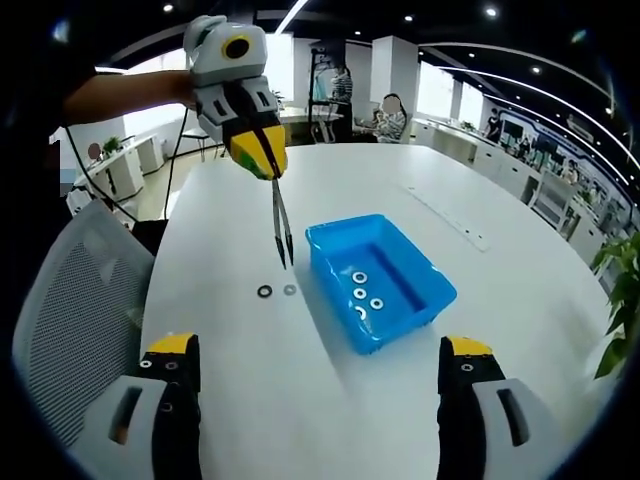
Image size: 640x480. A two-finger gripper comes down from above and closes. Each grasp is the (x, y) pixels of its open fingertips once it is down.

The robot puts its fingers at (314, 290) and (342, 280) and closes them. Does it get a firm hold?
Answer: Yes

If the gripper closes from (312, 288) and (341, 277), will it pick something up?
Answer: Yes

